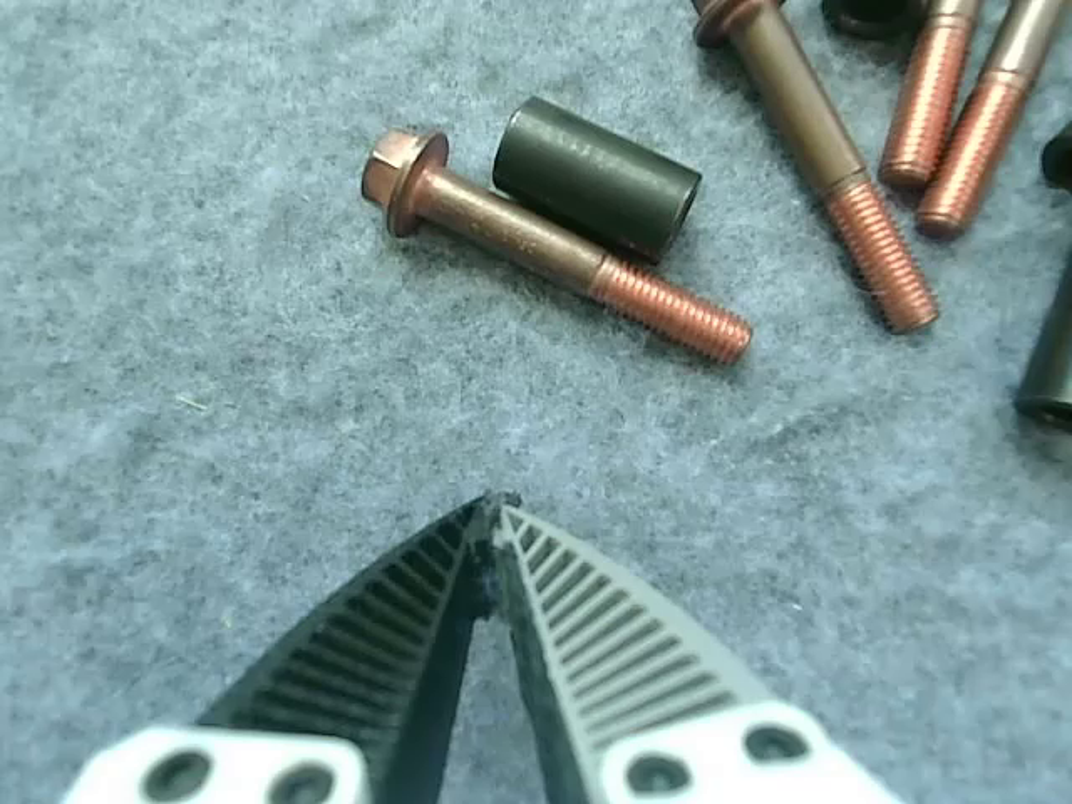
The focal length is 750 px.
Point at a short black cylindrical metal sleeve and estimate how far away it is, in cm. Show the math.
Location: (590, 180)
Edges: (502, 139), (682, 223)
Size in the image = sqrt((682 - 502)^2 + (223 - 139)^2) = 199 px
True size ≈ 3.5 cm
Depth = focal length * true size / size in the image = 750 * 3.5 / 199 = 13.2 cm
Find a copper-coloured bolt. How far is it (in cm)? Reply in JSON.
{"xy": [992, 113], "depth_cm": 13.4}
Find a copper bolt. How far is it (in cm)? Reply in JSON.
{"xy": [928, 91], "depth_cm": 13.6}
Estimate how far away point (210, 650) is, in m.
0.14
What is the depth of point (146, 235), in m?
0.15
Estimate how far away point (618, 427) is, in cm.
14.0
